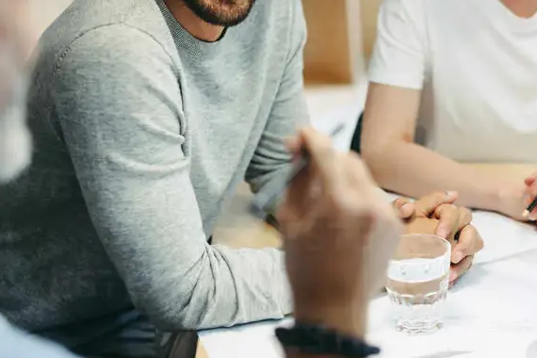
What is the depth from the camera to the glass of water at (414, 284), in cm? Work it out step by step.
Edges: (421, 233), (412, 334)
Physical size across the line of sight ≈ 12.1 cm
Size in the image = √((421 - 412)² + (334 - 233)²) = 101 px
Focal length ≈ 1000 px
Distance from the camera = focal length × physical size / size in the image = 1000 × 12.1 / 101 = 119.8 cm
